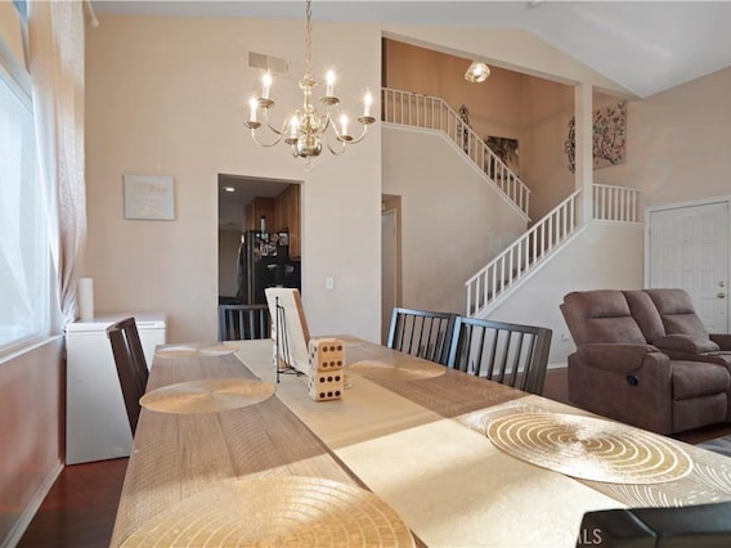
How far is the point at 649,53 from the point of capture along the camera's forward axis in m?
5.46

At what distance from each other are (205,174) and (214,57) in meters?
1.00

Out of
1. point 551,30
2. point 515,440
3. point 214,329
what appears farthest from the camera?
point 551,30

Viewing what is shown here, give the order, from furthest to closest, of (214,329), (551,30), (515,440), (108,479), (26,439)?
(551,30), (214,329), (108,479), (26,439), (515,440)

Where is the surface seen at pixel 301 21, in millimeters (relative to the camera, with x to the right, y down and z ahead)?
(-577, -2287, 3905)

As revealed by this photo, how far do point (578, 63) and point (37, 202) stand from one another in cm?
616

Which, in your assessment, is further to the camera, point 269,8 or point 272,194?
point 272,194

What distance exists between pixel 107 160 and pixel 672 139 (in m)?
6.82

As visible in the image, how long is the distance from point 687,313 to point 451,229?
2917mm

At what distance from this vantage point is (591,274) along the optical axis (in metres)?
5.94

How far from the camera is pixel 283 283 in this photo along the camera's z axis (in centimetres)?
484

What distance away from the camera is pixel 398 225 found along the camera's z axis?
5.95m

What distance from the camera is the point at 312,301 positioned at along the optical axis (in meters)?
3.94

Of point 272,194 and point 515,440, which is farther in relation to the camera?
point 272,194

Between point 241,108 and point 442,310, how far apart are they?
3.74m

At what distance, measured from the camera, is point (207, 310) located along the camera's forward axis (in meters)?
3.59

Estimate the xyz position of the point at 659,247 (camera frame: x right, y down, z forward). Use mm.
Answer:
(4167, -372, 6130)

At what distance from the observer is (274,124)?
387 cm

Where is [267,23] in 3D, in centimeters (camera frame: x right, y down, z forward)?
(-87, -220, 380)

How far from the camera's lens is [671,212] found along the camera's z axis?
236 inches

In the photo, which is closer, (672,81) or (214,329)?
(214,329)

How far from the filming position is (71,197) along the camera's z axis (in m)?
2.57

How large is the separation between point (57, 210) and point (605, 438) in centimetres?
278
